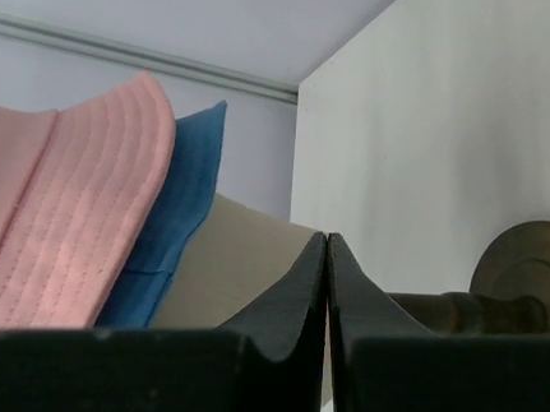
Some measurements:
Is point (x=306, y=255) less than 200 mm from the camera? Yes or no?
Yes.
Is point (x=408, y=281) less than 1000 mm from the camera? Yes or no?
Yes.
Is point (x=476, y=36) less than 300 mm from the camera? Yes or no?
No.
Is point (x=361, y=82) less than 1000 mm from the camera? Yes or no?
Yes.
Is point (x=452, y=384) less than 20 mm from the camera? Yes or no?
No.
Is point (x=445, y=296) less than 200 mm from the camera? Yes or no?
No.
What's the depth of point (x=495, y=154) in this frame (millimeters)?
Around 449 mm.
